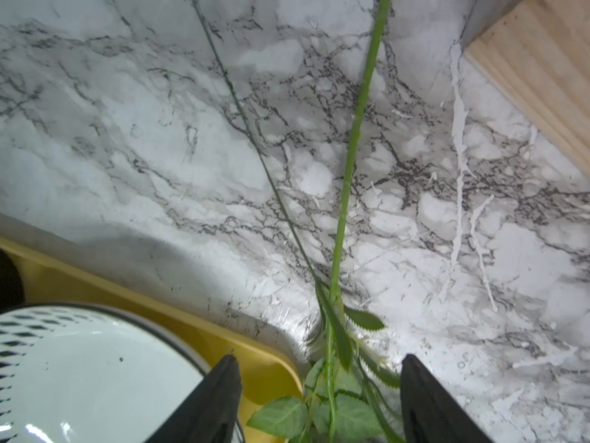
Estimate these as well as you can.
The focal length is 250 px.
the thin green stem seen at (340, 225) horizontal side vs hand	right
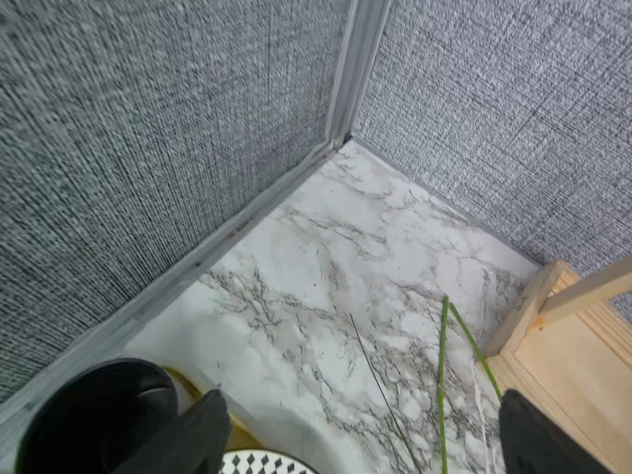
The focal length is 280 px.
the thin green stem seen at (455, 313) horizontal side vs hand	right
